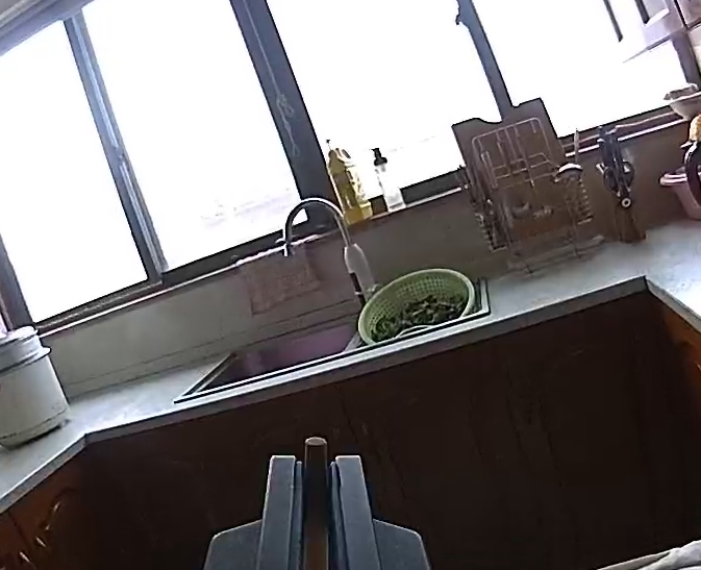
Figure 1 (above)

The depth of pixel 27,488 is 1.30 m.
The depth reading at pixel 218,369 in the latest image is 1.83 m.
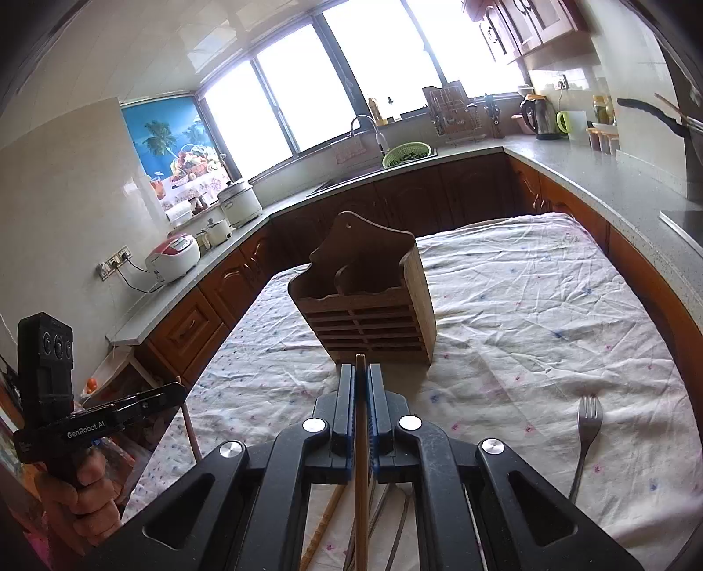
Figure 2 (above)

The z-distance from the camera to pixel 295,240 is 1.68 m.
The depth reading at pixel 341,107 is 1.73 m.
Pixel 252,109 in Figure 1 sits 2.12 m from the camera.
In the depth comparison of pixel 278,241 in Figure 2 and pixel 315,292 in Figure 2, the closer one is pixel 315,292 in Figure 2.
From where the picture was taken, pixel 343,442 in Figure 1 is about 1.44 m away.
